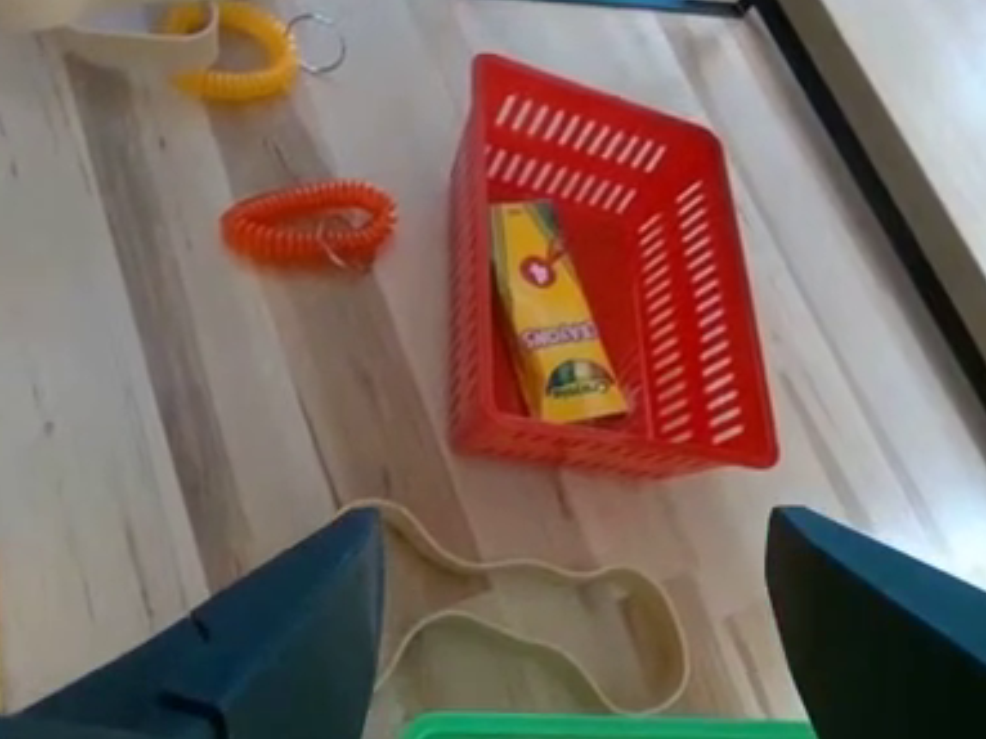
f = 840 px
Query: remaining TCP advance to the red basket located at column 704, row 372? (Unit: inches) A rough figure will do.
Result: About 8 inches.
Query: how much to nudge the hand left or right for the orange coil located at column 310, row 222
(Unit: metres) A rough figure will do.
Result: Left 0.09 metres.
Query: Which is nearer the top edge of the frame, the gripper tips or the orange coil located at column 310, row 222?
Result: The orange coil located at column 310, row 222 is nearer the top of the frame than the gripper tips.
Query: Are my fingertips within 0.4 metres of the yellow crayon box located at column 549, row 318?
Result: Yep.
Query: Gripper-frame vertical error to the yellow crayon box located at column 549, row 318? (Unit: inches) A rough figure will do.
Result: Down 1 inch.
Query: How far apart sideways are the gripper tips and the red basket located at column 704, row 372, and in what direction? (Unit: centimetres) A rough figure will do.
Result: Right 6 centimetres.
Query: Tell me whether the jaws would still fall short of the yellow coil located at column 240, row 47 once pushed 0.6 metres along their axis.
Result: Nope.
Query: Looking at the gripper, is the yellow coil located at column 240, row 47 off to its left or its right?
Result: Left.
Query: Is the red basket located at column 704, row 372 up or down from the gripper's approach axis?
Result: To aim directly at the red basket located at column 704, row 372, the end effector must shift, in its own frame, down.
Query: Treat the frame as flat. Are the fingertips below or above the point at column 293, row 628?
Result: In the frame, the fingertips are above the point at column 293, row 628.
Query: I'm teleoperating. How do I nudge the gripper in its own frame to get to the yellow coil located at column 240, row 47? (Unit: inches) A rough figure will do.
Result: The gripper should go 5 inches to the left, 3 inches up and 10 inches forward.
